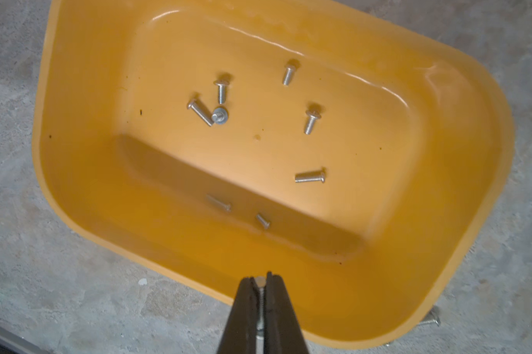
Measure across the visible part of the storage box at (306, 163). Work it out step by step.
Real size ≈ 24.9 cm
Endpoints: (42, 58), (477, 232)
Size in the image = sqrt((477 - 42)^2 + (232 - 58)^2) = 469 px
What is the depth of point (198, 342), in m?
0.252
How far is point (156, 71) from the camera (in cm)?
20.6
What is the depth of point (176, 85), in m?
0.205
